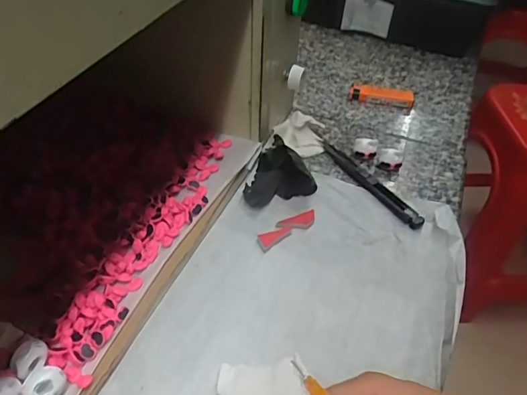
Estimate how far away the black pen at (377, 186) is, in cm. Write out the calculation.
Opposite edges: (322, 144), (421, 226)
Physical size across the line of sight ≈ 12.8 cm
Size in pixels = √((421 - 322)² + (226 - 144)²) = 129 px
Focal length ≈ 480 px
Depth = focal length × physical size / size in pixels = 480 × 12.8 / 129 = 47.6 cm
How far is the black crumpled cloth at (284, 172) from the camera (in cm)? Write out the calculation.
Opposite edges: (299, 156), (250, 207)
Physical size across the line of sight ≈ 6.7 cm
Size in pixels = √((299 - 250)² + (207 - 156)²) = 71 px
Depth = focal length × physical size / size in pixels = 480 × 6.7 / 71 = 45.3 cm
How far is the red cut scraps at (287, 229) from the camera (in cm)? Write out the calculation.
Opposite edges: (258, 244), (314, 212)
Physical size across the line of sight ≈ 5.7 cm
Size in pixels = √((314 - 258)² + (244 - 212)²) = 64 px
Depth = focal length × physical size / size in pixels = 480 × 5.7 / 64 = 42.8 cm
